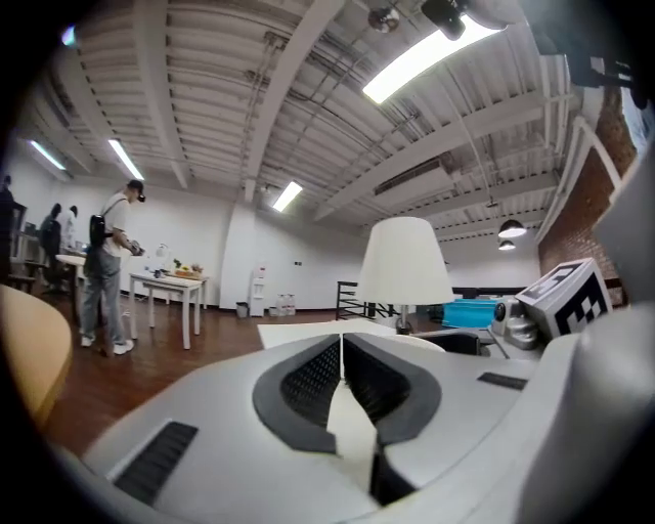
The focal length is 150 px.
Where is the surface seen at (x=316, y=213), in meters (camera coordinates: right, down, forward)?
(-0.567, -1.141, 3.949)

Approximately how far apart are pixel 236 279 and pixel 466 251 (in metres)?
6.280

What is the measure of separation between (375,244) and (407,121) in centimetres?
205.7

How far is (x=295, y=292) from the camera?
3.682 meters

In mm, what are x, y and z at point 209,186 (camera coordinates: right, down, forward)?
(-2853, -1549, 2656)

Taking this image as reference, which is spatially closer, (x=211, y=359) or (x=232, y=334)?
(x=211, y=359)

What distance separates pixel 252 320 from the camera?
2.514 meters

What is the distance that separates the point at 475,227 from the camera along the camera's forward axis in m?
3.557

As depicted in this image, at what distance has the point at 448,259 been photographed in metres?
4.491

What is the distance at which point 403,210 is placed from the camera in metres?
3.735

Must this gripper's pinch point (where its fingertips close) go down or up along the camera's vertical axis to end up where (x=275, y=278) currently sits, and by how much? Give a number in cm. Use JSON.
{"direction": "down", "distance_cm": 46.4}

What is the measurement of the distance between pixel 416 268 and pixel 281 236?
12.119ft

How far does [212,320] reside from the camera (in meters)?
2.035

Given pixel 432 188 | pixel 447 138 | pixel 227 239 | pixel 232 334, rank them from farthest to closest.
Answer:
1. pixel 227 239
2. pixel 432 188
3. pixel 232 334
4. pixel 447 138

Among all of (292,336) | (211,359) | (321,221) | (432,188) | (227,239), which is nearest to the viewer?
(292,336)

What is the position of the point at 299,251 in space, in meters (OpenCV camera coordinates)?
(-0.985, -0.139, 3.829)

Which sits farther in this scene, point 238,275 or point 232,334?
point 238,275

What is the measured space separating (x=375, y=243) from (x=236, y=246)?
341.5 cm

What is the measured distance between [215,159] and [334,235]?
3.388m

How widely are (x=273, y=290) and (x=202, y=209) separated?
94.78 inches

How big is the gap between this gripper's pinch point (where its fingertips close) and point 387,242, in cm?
20.4

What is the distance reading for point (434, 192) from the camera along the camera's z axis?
2.530 metres

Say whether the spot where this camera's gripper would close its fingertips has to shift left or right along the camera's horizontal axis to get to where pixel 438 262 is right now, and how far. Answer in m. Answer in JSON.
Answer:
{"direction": "right", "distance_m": 0.173}

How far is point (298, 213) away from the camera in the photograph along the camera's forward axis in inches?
152.14

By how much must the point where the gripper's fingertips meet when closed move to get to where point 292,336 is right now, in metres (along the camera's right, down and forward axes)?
(-0.172, 0.229, 0.390)

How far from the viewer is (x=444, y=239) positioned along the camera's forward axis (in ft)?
15.217
